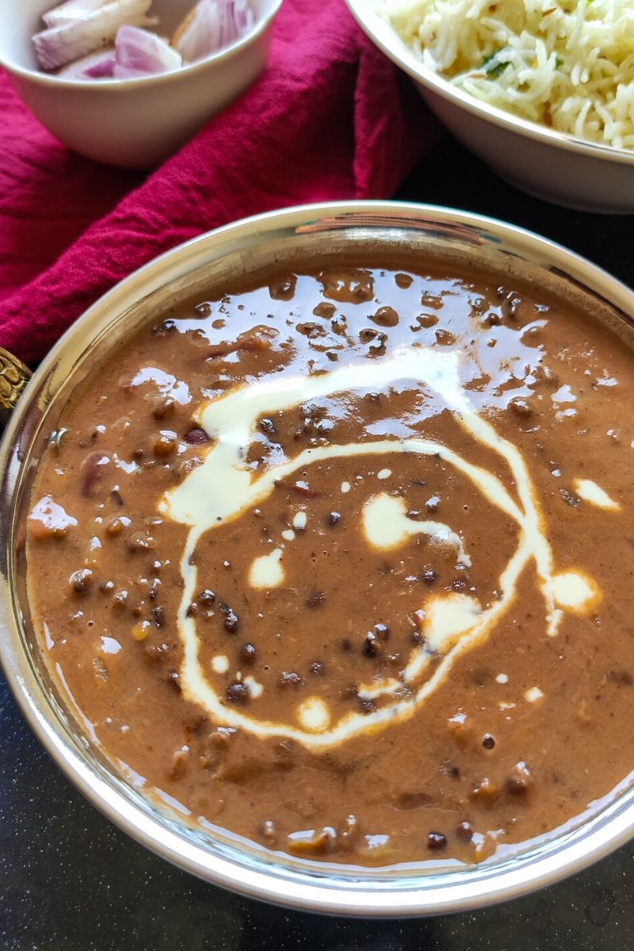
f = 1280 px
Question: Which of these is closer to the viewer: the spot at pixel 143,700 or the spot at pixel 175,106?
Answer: The spot at pixel 143,700

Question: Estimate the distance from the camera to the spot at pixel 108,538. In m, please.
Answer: Approx. 0.443 m

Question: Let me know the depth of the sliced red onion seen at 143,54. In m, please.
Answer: Approx. 0.513 m

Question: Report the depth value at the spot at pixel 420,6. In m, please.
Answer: Approx. 0.527 m

